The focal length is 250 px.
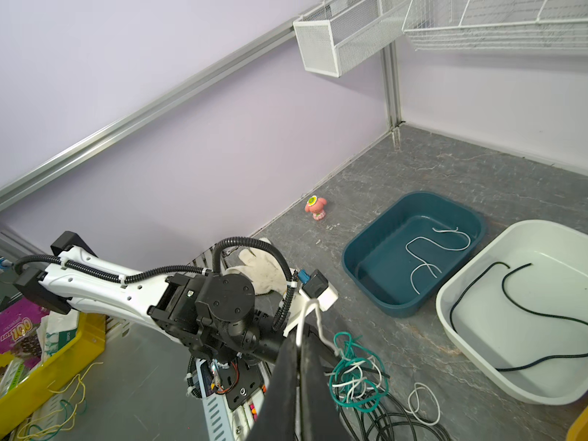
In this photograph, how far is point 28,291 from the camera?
35.6cm

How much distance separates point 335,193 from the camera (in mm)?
719

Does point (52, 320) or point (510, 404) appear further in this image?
point (52, 320)

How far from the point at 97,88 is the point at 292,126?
441 mm

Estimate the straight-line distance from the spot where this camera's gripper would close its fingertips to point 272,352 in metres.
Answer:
0.28

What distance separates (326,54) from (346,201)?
1.106 feet

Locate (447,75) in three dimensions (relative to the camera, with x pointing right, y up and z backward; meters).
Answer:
(0.406, 0.360, -0.637)

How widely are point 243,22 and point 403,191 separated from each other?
0.53 meters

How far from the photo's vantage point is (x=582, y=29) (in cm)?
29.9

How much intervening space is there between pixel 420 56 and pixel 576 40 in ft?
1.32

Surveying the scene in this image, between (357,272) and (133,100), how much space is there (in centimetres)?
57.9

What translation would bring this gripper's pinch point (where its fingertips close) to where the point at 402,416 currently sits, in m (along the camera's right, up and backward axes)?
(0.156, -0.216, -0.266)

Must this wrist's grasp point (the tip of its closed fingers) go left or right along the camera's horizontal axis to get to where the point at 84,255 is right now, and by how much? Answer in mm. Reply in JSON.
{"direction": "left", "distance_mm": 311}

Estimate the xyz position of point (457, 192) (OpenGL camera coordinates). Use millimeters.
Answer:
(378, 61, -566)

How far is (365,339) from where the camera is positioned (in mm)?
445

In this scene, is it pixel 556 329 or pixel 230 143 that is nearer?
pixel 556 329

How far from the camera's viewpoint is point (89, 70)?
0.46 metres

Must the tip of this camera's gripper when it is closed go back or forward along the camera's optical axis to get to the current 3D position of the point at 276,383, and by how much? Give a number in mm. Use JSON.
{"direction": "back", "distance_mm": 26}

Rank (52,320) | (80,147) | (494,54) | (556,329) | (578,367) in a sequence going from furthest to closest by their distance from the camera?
(52,320) > (494,54) > (80,147) > (556,329) > (578,367)

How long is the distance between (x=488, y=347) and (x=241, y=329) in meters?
0.36

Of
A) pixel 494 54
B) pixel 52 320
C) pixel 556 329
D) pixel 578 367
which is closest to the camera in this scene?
pixel 578 367

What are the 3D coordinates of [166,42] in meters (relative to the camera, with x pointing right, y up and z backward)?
(-0.258, 0.338, -0.491)

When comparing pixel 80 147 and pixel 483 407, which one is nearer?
pixel 483 407

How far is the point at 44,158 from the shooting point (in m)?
0.49

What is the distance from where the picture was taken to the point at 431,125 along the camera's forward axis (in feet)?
2.49

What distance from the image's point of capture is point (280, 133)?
0.69 meters

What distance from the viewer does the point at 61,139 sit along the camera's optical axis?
0.49 metres
